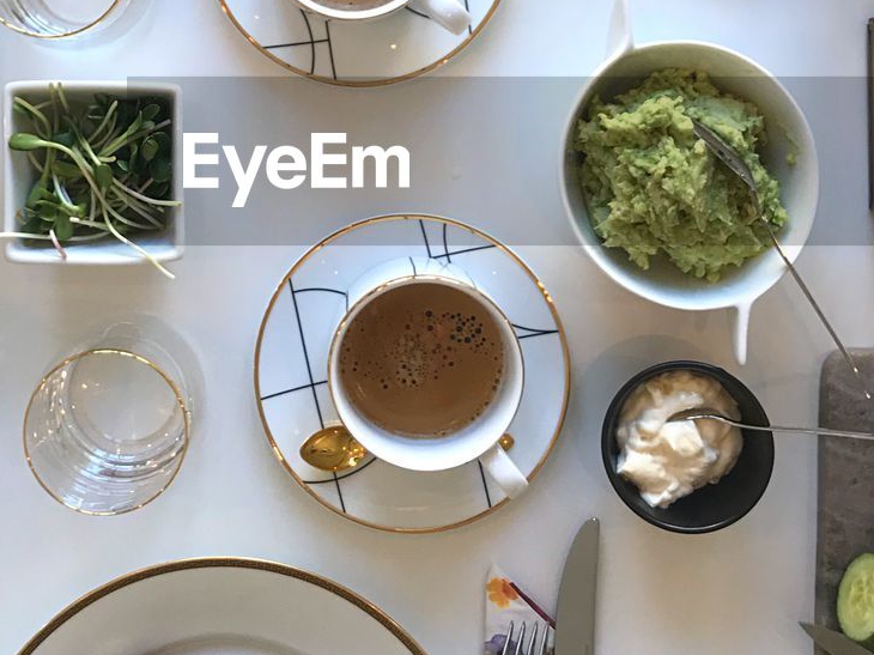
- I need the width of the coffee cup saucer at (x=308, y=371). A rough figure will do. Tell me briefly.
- 16 cm
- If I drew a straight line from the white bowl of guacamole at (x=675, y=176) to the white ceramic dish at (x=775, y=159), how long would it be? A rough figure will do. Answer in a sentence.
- I'd say 6 cm.
